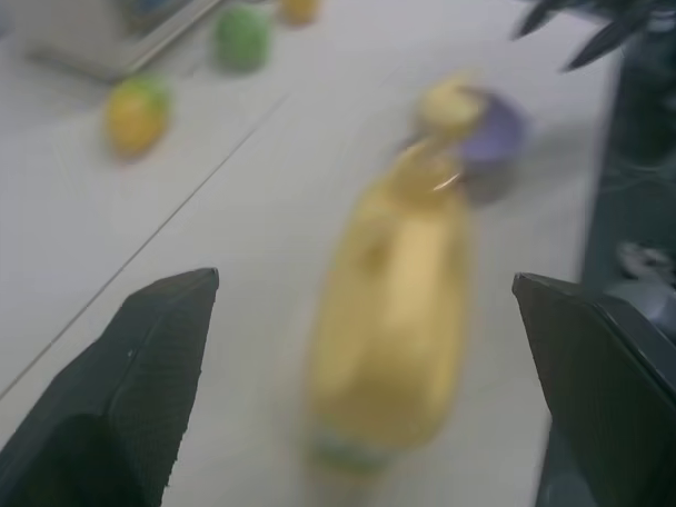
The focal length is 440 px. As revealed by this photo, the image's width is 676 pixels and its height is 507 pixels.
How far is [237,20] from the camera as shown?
512 millimetres

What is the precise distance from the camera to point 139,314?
70 millimetres

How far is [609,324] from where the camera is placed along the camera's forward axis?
0.070 metres

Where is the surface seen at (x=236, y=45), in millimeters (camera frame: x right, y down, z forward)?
(-122, -250, 522)

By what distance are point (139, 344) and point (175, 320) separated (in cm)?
1.1

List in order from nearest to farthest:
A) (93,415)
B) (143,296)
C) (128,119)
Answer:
1. (93,415)
2. (143,296)
3. (128,119)

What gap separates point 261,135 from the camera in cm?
48.7

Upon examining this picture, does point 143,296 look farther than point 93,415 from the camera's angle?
Yes

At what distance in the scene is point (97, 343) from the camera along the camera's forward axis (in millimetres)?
65

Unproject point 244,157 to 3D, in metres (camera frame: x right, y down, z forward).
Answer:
(-0.100, -0.102, 0.465)

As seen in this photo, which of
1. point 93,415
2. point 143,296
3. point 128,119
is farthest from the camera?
point 128,119

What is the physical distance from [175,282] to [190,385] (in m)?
0.020

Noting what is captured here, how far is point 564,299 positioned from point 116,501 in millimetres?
80

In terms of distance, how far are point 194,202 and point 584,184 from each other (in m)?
0.409

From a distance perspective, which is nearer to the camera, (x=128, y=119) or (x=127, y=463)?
(x=127, y=463)

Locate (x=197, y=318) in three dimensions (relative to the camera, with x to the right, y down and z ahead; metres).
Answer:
(-0.028, 0.013, 0.086)

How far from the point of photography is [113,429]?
5.6 cm

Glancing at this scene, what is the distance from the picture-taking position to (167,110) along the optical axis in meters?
0.483

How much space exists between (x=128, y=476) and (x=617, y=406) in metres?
0.072

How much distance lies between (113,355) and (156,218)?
0.379 m

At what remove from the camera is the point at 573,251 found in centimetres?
41.5

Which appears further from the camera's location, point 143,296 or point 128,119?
point 128,119

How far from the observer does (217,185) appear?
44.0cm
